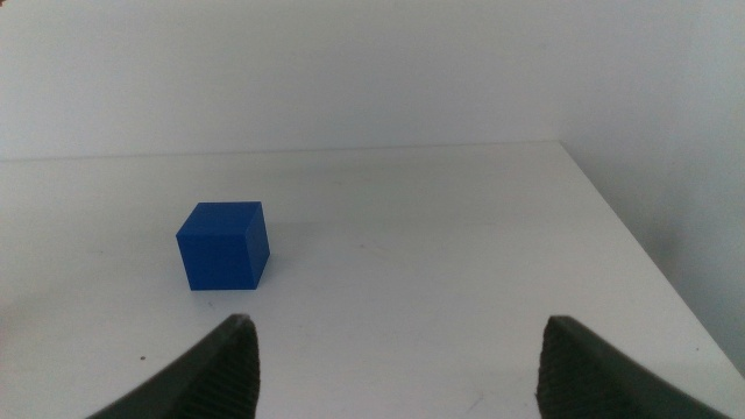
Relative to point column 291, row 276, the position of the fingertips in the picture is lower.
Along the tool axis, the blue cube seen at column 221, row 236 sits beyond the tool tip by 0.255 metres.
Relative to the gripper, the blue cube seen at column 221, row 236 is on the left.
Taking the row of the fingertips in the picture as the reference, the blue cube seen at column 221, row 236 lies above it.
